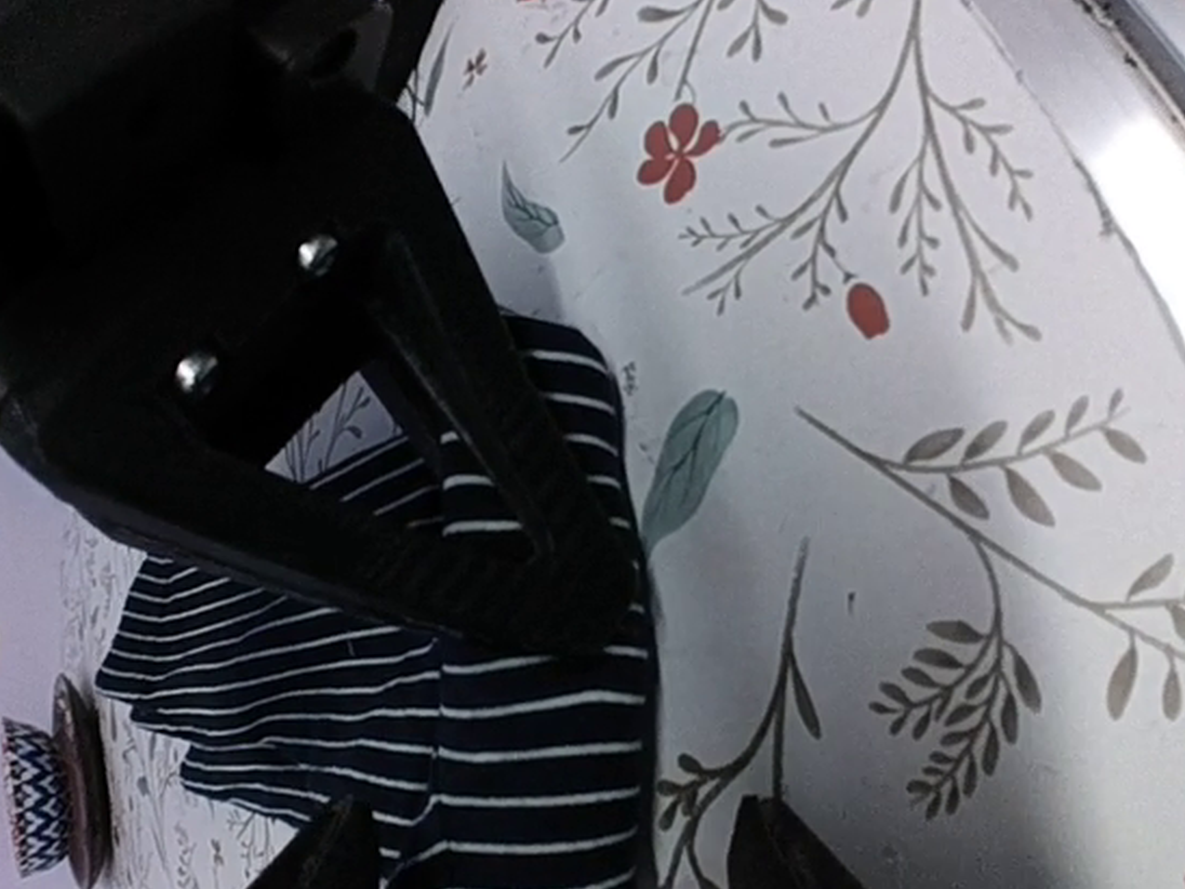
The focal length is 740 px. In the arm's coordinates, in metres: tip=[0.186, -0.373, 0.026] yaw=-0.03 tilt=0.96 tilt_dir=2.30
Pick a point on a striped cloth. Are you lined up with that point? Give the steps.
Striped cloth: at (500, 766)
Going straight down, the gripper lands at: (560, 835)
Offset right in the image ≈ -0.006 m
Offset up in the image ≈ 0.011 m
Image right, in the arm's axes = (cos(yaw), sin(yaw)) = (cos(-0.03), sin(-0.03)) = (1.000, -0.030)
Image up, in the arm's axes = (-sin(yaw), cos(yaw)) = (0.030, 1.000)
Move = offset right × image right + offset up × image up = -0.006 × (1.000, -0.030) + 0.011 × (0.030, 1.000) = (-0.006, 0.011) m
Target = tip + move = (0.186, -0.373) + (-0.006, 0.011) = (0.180, -0.362) m
Distance to move = √((-0.006)² + 0.011²) = 0.013 m
Lined up (within 0.02 m)? 0.013 < 0.02, so yes
